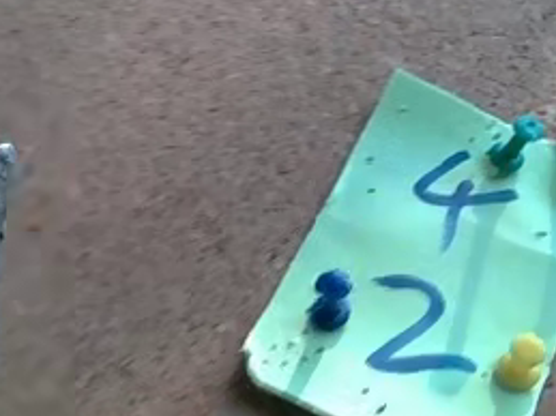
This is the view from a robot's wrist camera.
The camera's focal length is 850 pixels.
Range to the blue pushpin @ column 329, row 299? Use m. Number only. 0.162
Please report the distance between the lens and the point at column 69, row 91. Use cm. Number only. 19.3
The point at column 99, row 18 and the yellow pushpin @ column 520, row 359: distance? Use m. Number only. 0.124
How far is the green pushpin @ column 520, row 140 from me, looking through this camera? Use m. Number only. 0.178
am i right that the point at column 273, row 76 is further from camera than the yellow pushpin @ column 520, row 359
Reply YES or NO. YES
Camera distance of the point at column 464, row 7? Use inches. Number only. 8.2
